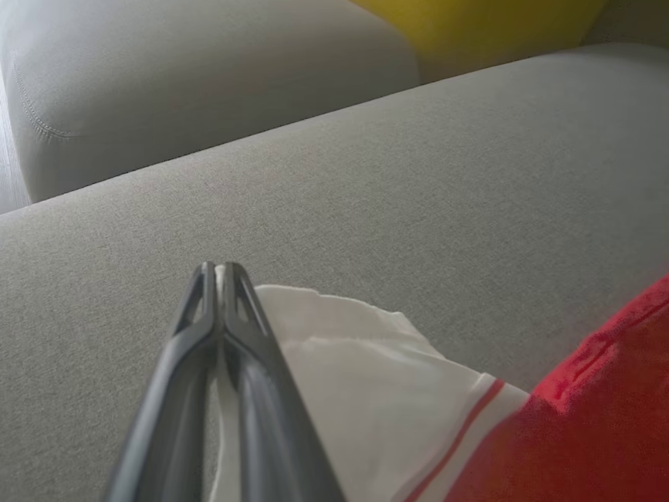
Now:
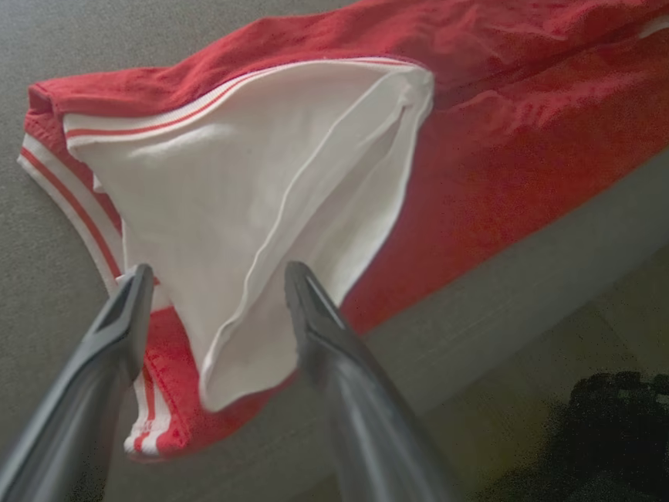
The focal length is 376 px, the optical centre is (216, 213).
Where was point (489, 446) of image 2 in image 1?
out of view
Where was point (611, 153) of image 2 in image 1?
out of view
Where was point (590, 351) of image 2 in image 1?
out of view
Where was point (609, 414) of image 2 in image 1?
out of view
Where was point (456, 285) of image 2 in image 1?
out of view
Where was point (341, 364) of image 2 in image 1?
on the gripper
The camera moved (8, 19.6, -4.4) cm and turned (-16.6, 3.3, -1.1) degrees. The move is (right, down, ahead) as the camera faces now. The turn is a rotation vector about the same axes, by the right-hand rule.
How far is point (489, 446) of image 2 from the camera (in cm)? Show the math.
In image 1: out of view, so can't triangulate
Estimated depth ≈ 48.2 cm
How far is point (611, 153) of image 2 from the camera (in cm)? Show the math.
In image 1: out of view, so can't triangulate
Estimated depth ≈ 19.7 cm
